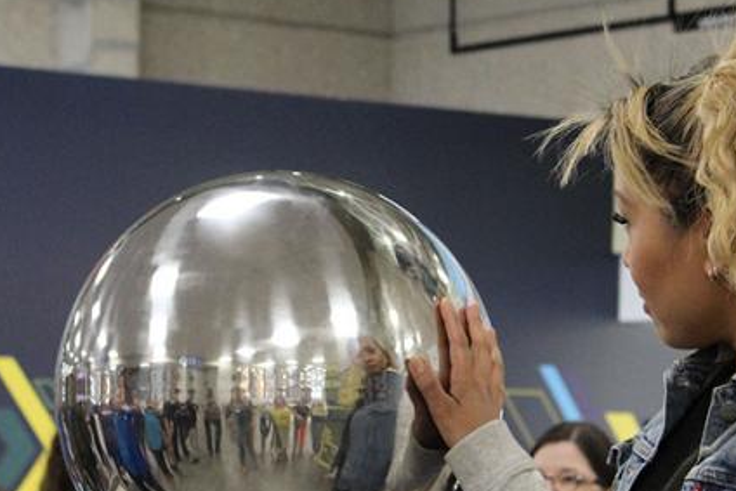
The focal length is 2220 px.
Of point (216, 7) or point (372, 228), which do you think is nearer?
point (372, 228)

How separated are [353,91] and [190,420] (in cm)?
1457

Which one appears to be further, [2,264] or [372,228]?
[2,264]

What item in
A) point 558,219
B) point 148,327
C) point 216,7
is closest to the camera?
point 148,327

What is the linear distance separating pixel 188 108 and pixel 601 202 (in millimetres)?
2955

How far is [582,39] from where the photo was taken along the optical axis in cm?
1463

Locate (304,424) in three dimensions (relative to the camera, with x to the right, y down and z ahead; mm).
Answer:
(-41, 116, 1443)

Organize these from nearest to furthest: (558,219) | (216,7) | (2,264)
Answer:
1. (2,264)
2. (558,219)
3. (216,7)

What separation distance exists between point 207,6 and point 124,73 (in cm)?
117

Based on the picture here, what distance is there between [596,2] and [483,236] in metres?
2.70

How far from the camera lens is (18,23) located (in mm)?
14267

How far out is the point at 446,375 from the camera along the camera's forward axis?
1.54m

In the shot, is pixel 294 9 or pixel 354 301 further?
pixel 294 9

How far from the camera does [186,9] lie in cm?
1510

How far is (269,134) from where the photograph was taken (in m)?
11.8

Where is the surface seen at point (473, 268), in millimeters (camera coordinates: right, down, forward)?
(586, 126, 12378)

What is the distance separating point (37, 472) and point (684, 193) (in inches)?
366

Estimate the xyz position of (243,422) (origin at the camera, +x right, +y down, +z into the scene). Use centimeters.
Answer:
(-8, 11, 144)

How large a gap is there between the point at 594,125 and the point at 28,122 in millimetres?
9516

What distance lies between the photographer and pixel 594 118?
1603mm

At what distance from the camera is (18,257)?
10751mm

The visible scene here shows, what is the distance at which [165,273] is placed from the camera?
4.87 ft

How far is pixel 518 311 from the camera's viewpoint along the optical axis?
12.7m
